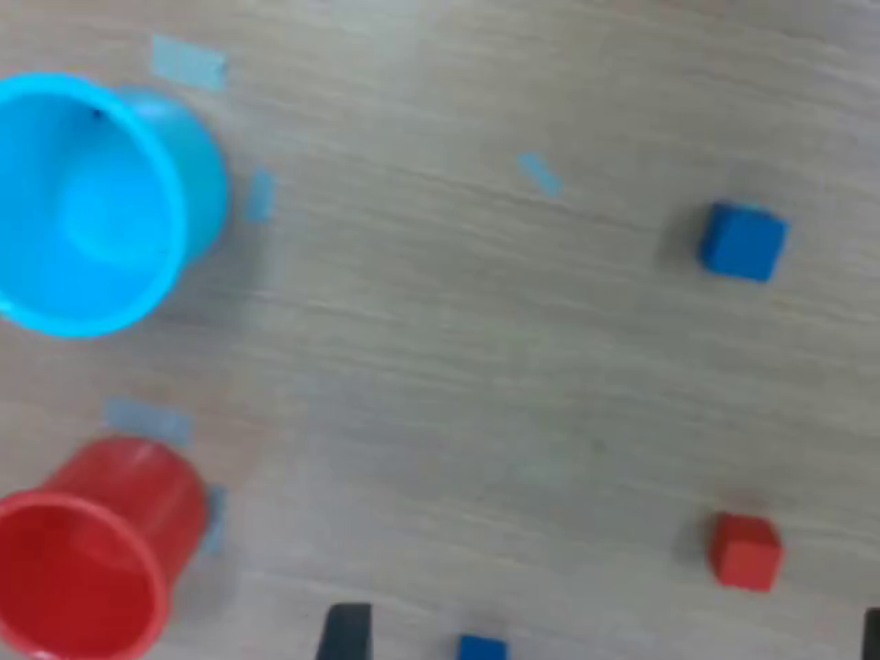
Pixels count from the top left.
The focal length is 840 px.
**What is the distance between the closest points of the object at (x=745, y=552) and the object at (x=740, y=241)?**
12.3 cm

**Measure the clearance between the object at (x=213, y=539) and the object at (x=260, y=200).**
14.3 cm

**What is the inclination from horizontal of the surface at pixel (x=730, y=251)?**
2 deg

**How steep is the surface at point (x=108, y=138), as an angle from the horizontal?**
3 deg

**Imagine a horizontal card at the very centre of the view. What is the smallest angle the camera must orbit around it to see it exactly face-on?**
20 deg

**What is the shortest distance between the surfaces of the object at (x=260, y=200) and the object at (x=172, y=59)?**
3.7 cm

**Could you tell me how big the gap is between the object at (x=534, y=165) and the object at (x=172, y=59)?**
13.2 cm

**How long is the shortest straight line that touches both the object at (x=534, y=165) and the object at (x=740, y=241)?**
6.3 cm

